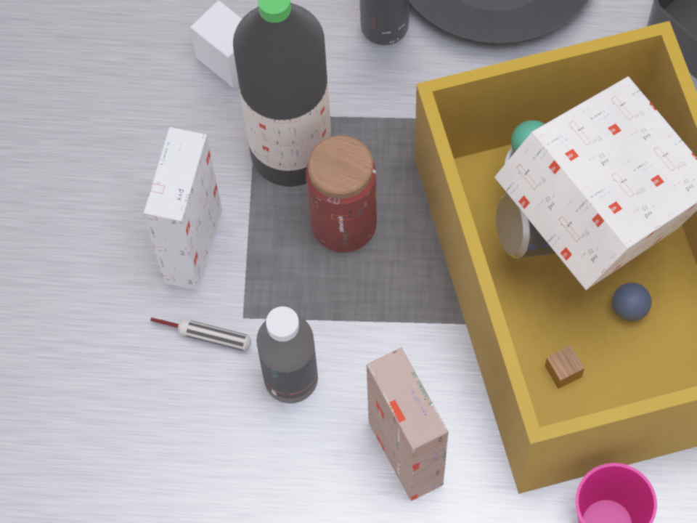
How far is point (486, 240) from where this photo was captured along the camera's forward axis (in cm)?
192.1

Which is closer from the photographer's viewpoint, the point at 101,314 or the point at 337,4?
the point at 101,314

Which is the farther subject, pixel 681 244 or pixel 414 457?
pixel 681 244

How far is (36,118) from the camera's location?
1.990 m

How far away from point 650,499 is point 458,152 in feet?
1.419

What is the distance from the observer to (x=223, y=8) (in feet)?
6.427

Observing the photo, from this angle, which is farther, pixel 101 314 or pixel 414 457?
pixel 101 314

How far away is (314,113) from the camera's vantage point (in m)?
1.824

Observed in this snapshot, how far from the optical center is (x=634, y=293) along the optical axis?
1852mm

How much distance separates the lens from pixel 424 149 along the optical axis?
1.868m

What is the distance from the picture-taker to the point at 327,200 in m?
1.804

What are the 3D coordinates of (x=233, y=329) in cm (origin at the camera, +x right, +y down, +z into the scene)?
(-11.8, 7.0, 189.3)

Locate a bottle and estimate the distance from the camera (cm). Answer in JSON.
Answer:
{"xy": [282, 88], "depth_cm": 174.8}

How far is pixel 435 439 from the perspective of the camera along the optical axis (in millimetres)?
1663

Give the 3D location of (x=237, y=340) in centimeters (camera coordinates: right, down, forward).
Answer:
(-11.2, 8.0, 187.1)

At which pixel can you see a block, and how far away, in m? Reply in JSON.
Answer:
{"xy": [217, 41], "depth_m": 1.944}

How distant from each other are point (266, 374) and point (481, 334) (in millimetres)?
213

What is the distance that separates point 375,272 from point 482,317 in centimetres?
18.7

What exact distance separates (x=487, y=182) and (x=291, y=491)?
0.390m
